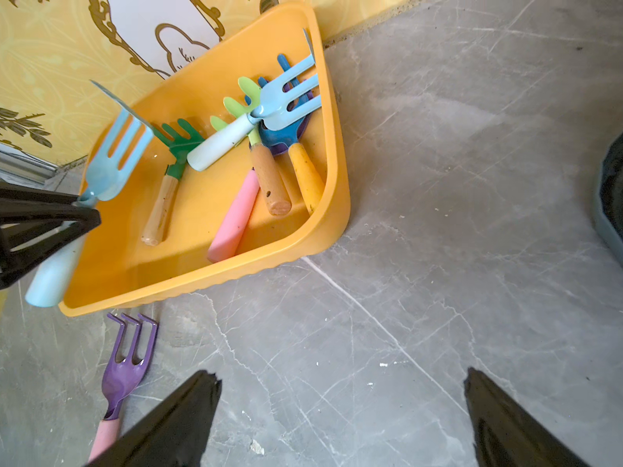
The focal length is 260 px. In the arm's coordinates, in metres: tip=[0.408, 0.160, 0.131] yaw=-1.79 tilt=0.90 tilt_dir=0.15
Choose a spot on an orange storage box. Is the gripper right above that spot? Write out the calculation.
Orange storage box: pixel (126, 274)
Where the gripper would land: (398, 361)
Error right in the picture ≈ -0.350 m
Error up in the picture ≈ 0.088 m
Picture right, in the arm's axes = (cos(yaw), sin(yaw)) = (cos(-1.79), sin(-1.79)) = (-0.217, -0.976)
Picture up, in the arm's axes = (-sin(yaw), cos(yaw)) = (0.976, -0.217)
Move = error right × picture right + error up × picture up = -0.350 × (-0.217, -0.976) + 0.088 × (0.976, -0.217) = (0.162, 0.323) m
Target = tip + move = (0.408, 0.160) + (0.162, 0.323) = (0.570, 0.483) m
Length of the move = √(0.162² + 0.323²) = 0.361 m
Lined up (within 0.02 m)? 0.361 ≥ 0.02, so no
